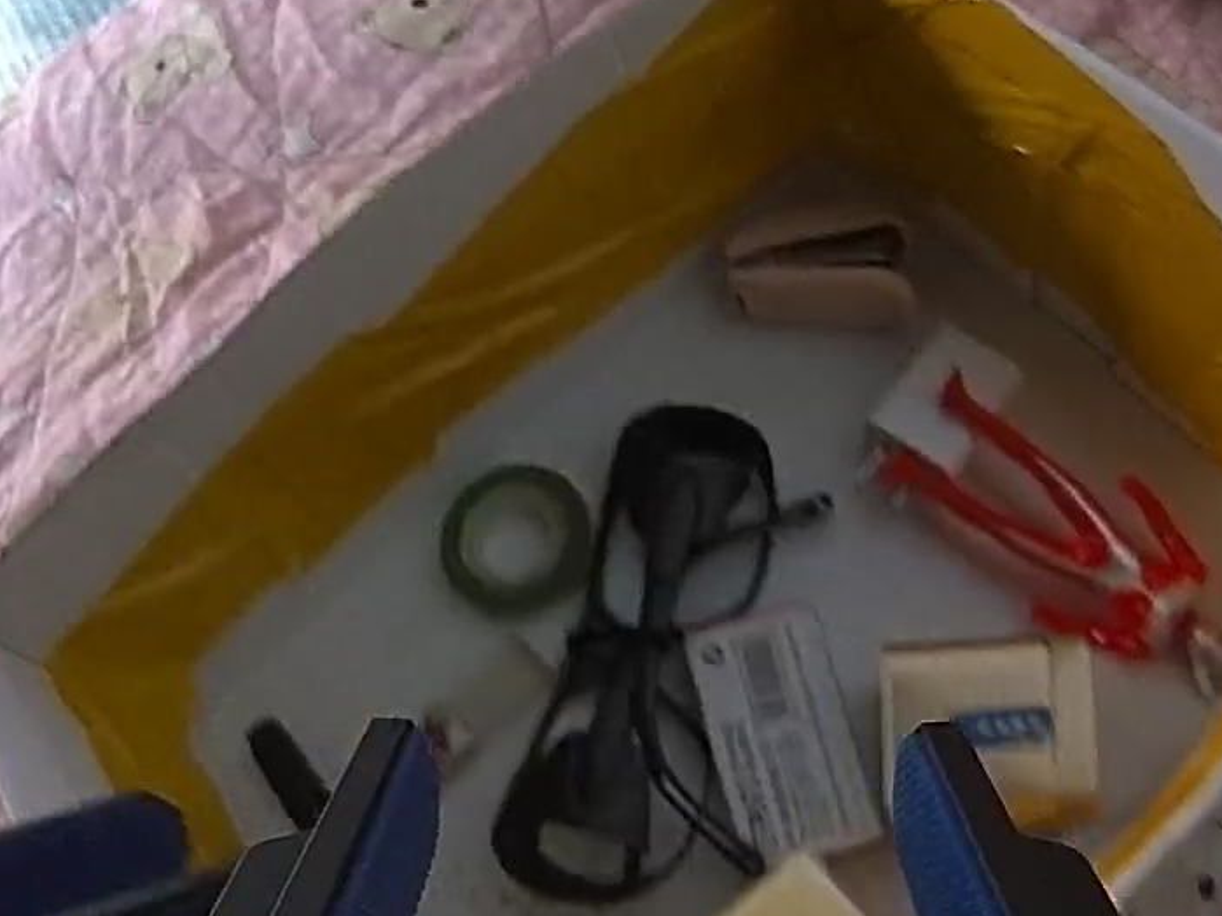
which direction does the green tape roll need to be dragged to reach the pink stapler, right or left? Return JSON. Answer: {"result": "right"}
Is the width of the green tape roll small enough for fingers that open to 70 millimeters? Return JSON. Answer: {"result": true}
From the pink stapler, which vertical direction in the image leads to the green tape roll? Say up or down. Return JSON. Answer: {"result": "down"}
